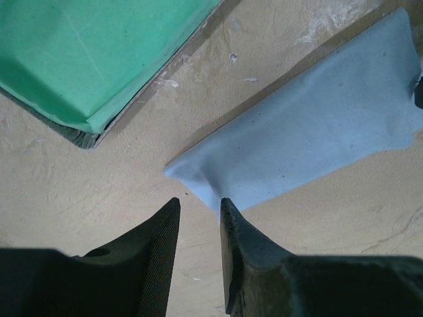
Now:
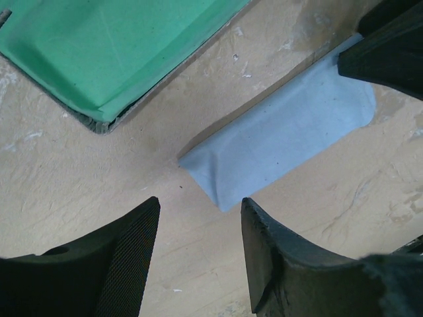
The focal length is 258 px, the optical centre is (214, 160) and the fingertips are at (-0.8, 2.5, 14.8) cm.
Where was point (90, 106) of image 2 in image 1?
[77, 118]
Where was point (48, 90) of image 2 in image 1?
[31, 106]
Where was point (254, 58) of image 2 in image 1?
[259, 57]
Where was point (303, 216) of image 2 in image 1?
[334, 234]
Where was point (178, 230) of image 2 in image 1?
[189, 231]
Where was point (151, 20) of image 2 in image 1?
[121, 22]
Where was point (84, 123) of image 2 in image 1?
[69, 138]
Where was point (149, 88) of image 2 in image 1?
[129, 99]
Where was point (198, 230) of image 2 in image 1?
[210, 233]
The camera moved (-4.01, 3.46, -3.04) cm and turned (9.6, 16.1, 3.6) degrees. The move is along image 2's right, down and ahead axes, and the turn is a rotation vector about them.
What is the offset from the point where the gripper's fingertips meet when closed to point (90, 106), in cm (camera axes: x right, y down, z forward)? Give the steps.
Match in image 1: (77, 118)
Lens distortion: small
Corrected for the turn = (77, 118) rotated by (-9.6, -16.1, -3.6) degrees = (-35, 170)
Shift in x = -35 - 90 = -125 px
Pixels from centre = -35 - 214 = -249 px
Depth = (focal length × move right - pixels from centre × move ahead) / shift = (258 × (-4.01) - (-249) × (-3.04)) / (-125) = (-1034.58 - 756.96) / (-125) = -1791.54 / (-125) = 14.3 cm
Right of the camera = (x - centre x) × depth / focal length = (90 - 214) × 14.3 / 258 = -6.9 cm
Down from the camera = (y - centre y) × depth / focal length = (106 - 160) × 14.3 / 258 = -3.0 cm
Offset = (right, down, depth) - fingertips = (-6.9, -3.0, 14.3) - (-0.8, 2.5, 14.8) = (-6.1, -5.5, -0.5) cm
Between the fingers? no
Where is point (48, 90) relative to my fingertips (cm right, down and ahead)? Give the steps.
Match in image 1: (31, 106)
Lens distortion: small
Corrected for the turn = (31, 106) rotated by (-9.6, -16.1, -3.6) degrees = (-106, 158)
Shift in x = -106 - 48 = -154 px
Pixels from centre = -106 - 214 = -320 px
Depth = (focal length × move right - pixels from centre × move ahead) / shift = (258 × (-4.01) - (-320) × (-3.04)) / (-154) = (-1034.58 - 972.8) / (-154) = -2007.38 / (-154) = 13.0 cm
Right of the camera ≈ -8.5 cm
Down from the camera ≈ -3.6 cm
Offset = (right, down, depth) - fingertips = (-8.5, -3.6, 13.0) - (-0.8, 2.5, 14.8) = (-7.7, -6.1, -1.8) cm
Between the fingers? no
